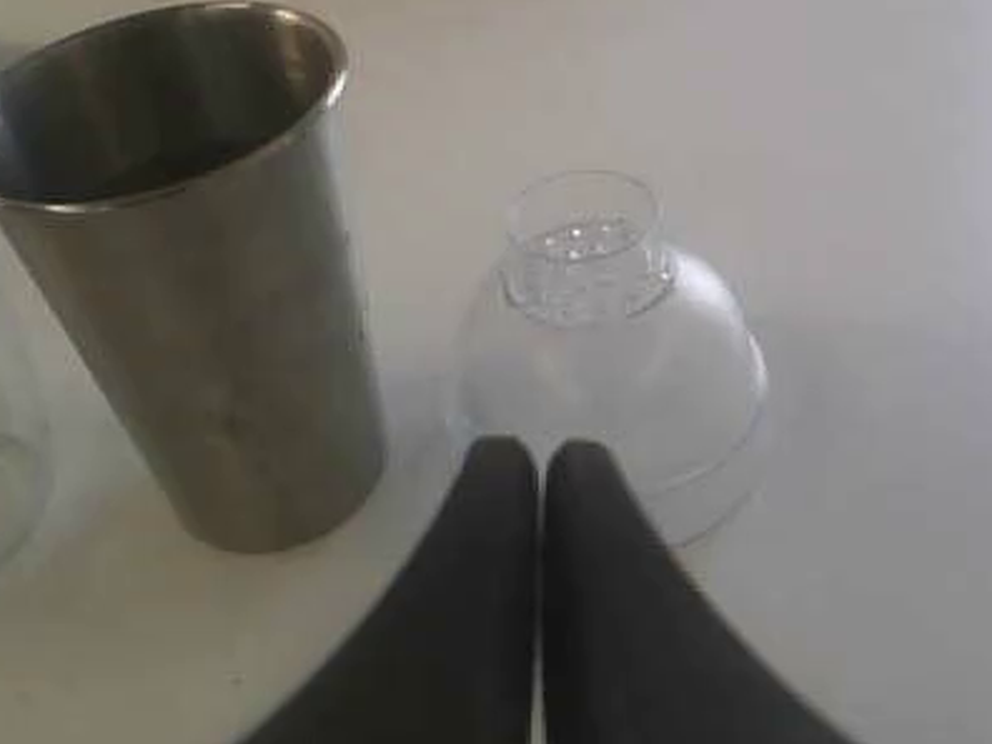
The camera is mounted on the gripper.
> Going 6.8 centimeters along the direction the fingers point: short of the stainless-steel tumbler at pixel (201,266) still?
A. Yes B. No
A
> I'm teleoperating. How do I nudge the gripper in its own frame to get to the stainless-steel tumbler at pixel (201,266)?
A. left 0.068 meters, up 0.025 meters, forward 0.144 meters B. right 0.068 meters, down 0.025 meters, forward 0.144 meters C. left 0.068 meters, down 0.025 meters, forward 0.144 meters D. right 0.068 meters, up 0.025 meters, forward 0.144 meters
C
